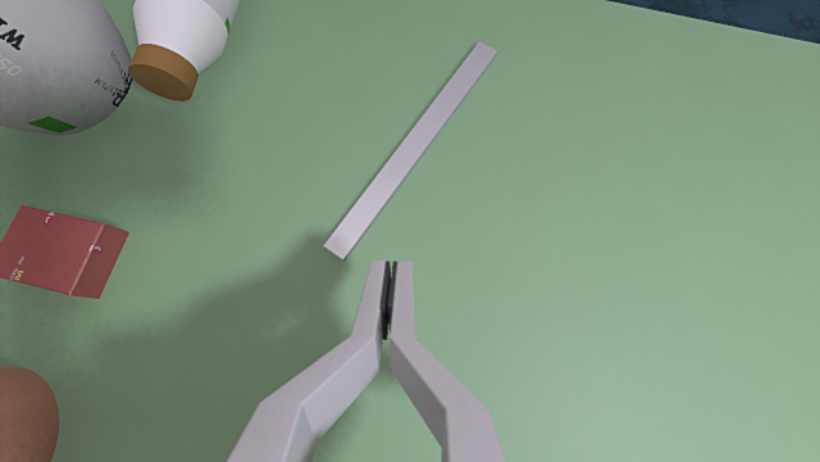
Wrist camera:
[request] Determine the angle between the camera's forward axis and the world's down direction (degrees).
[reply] 17
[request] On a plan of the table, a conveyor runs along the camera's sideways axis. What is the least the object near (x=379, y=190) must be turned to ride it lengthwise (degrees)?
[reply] 55
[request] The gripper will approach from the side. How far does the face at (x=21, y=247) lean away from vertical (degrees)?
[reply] 90
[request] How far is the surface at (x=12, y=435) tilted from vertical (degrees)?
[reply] 3
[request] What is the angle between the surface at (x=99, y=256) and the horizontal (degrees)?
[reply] 90
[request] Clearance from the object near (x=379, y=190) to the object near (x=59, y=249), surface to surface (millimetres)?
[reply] 110
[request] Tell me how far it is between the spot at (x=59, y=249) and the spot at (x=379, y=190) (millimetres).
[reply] 162
